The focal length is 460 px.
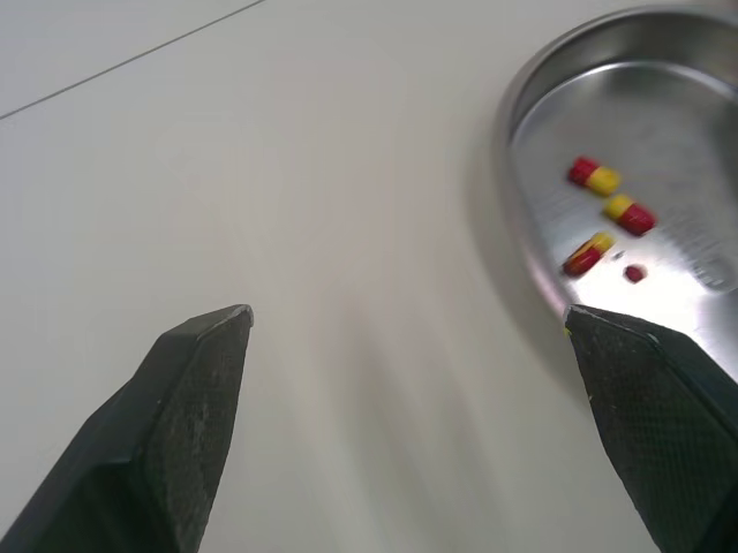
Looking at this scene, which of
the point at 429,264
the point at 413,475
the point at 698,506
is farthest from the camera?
the point at 429,264

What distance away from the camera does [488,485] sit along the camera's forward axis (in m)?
0.146

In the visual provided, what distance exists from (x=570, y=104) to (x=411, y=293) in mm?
108

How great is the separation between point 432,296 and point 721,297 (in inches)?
4.02

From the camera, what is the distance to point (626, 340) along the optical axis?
78mm

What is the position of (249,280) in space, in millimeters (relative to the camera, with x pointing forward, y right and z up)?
(188, -51, -1)

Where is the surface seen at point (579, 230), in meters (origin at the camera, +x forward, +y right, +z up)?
(0.176, 0.081, 0.018)

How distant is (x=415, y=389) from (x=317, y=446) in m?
0.040

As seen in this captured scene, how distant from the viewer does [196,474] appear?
0.222 ft

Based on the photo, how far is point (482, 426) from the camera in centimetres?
15.4

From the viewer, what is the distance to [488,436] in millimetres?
152

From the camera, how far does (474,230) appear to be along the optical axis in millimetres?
186

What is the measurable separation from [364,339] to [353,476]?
0.159 ft

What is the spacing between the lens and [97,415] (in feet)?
0.197

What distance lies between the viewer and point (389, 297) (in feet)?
0.585

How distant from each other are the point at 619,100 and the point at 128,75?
0.250 m

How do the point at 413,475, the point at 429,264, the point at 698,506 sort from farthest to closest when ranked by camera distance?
the point at 429,264 → the point at 413,475 → the point at 698,506

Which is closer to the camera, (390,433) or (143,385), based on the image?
(143,385)

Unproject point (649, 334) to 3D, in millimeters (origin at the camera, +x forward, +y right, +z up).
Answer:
(75, 46, -10)

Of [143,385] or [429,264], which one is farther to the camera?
[429,264]

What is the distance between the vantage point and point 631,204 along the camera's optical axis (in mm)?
167

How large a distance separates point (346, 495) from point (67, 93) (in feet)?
0.849

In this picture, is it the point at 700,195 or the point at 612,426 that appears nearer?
the point at 612,426
